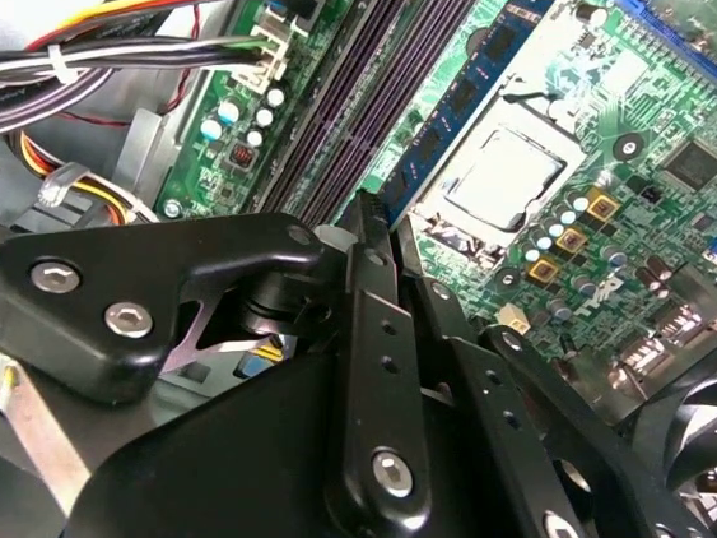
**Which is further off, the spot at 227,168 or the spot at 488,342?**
the spot at 227,168

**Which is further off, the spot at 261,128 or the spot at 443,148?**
the spot at 261,128

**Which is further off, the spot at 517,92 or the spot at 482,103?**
the spot at 517,92

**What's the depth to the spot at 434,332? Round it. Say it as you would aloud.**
eleven centimetres

